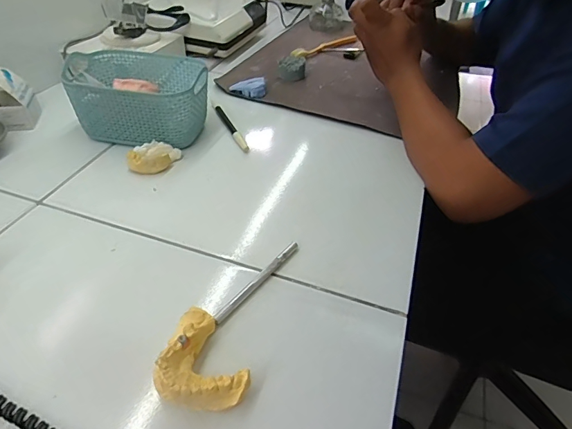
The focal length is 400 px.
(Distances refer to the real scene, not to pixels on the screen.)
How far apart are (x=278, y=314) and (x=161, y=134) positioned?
0.939ft

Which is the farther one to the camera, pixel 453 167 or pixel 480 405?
pixel 480 405

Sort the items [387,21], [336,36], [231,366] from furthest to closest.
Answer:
1. [336,36]
2. [387,21]
3. [231,366]

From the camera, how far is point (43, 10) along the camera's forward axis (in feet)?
2.248

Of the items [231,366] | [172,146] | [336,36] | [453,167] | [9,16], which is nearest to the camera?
[231,366]

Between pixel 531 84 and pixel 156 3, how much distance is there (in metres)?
0.698

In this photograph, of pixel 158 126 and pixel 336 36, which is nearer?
pixel 158 126

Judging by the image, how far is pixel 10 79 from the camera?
529mm

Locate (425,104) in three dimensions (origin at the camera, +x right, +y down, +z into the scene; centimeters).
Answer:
(18.4, -14.6, 53.2)

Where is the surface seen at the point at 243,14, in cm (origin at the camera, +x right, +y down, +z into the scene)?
(-8.2, -38.6, 77.5)

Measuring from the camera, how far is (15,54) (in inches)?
27.22

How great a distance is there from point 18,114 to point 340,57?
55.5 cm

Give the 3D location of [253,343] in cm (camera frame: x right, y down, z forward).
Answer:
(-2.7, 10.6, 33.1)

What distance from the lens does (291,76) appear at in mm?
696

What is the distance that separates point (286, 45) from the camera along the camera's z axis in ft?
2.688

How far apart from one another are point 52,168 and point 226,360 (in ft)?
1.209

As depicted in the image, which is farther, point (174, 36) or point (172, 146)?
point (174, 36)

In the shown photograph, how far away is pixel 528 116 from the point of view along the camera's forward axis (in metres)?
0.398

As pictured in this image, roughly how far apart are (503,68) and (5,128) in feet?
2.434

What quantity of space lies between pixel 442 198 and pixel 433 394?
2.841 feet

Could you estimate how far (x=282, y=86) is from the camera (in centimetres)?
68.4

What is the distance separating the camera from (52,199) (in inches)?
17.71

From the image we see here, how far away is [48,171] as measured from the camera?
0.515 meters
